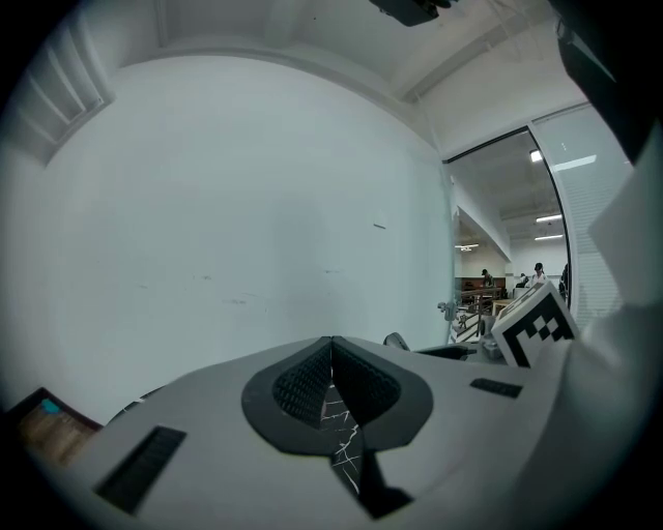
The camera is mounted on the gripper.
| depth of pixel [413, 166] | 1.045 metres |
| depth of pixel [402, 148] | 1.001 metres |
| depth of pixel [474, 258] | 4.067 metres |
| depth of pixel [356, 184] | 0.783 metres |
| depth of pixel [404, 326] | 0.911 metres |
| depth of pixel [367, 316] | 0.781 metres |
